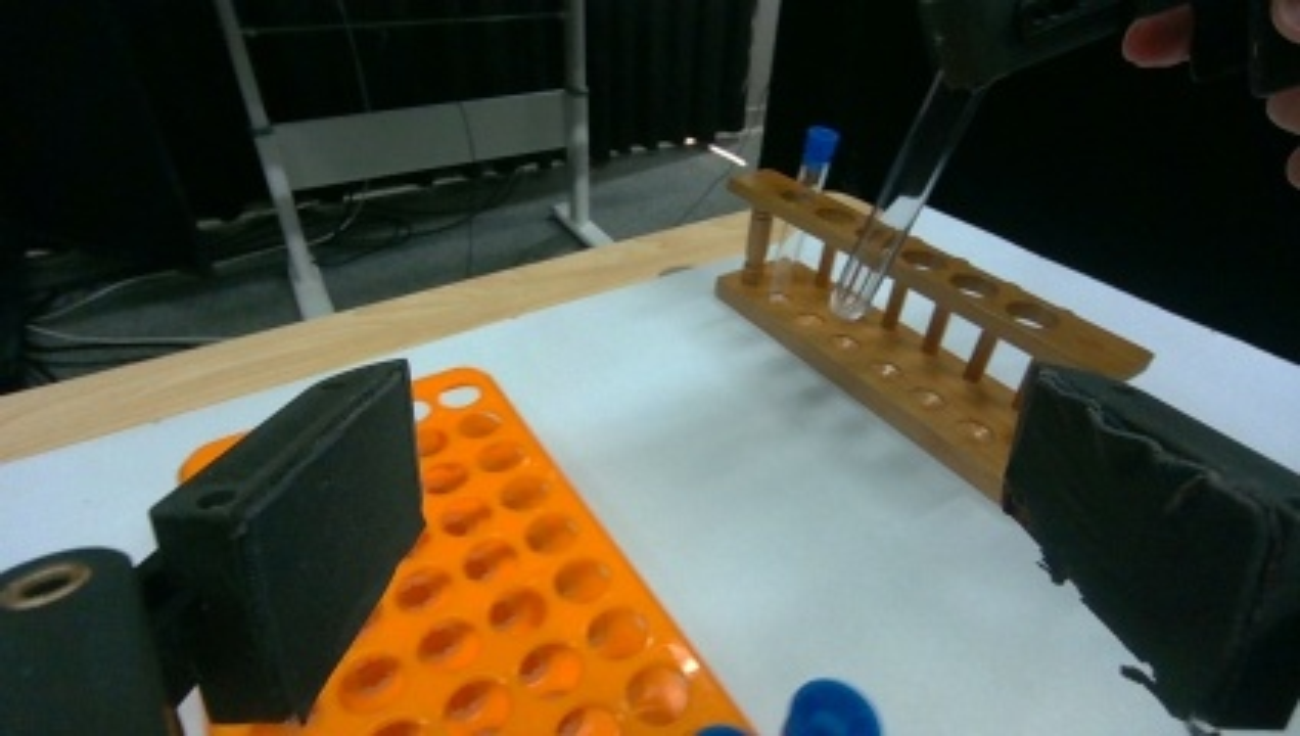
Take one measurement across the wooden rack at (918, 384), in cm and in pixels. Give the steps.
True size: about 9.0 cm
Edge pixels: (870, 410), (947, 256)
Size in pixels = sqrt((947 - 870)^2 + (410 - 256)^2) = 172 px
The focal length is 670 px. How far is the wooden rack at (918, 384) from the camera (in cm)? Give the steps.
Distance from the camera = focal length * true size / size in pixels = 670 * 9.0 / 172 = 35.1 cm
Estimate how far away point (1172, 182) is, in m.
0.869
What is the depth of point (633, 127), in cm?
247.4
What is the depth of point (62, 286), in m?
1.626
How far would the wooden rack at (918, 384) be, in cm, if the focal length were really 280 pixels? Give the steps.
Distance from the camera = focal length * true size / size in pixels = 280 * 9.0 / 172 = 14.7 cm
